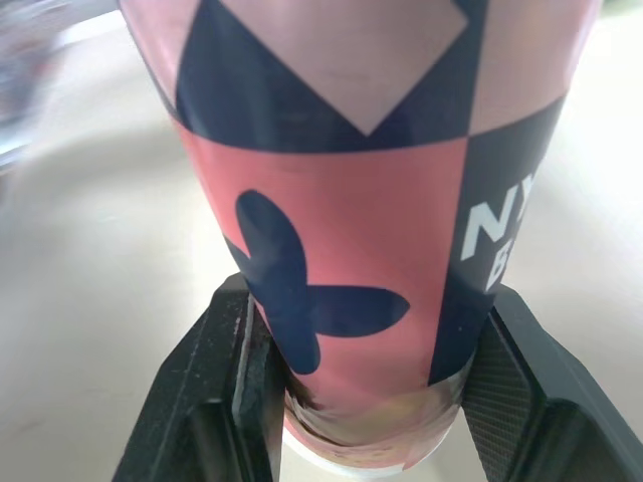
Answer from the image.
**Give me the depth of the spot at (162, 397).
1. 3.4 centimetres
2. 5.5 centimetres**
2.

**Please compare the spot at (408, 423) and the spot at (497, 148) and say which is nearer to the camera.
1. the spot at (497, 148)
2. the spot at (408, 423)**
1.

**How far from the camera would you say the spot at (323, 417) is?
1. 4.5 centimetres
2. 6.8 centimetres**
2.

**Let me know the depth of the spot at (521, 338).
1. 6.2 centimetres
2. 9.5 centimetres**
1.

**Let me know whether the spot at (255, 328) is farther from the camera than 10 centimetres.
1. No
2. Yes**
1.

**What's the depth to the spot at (541, 333)?
1. 2.9 centimetres
2. 4.3 centimetres
3. 6.3 centimetres
4. 2.0 centimetres**
3.

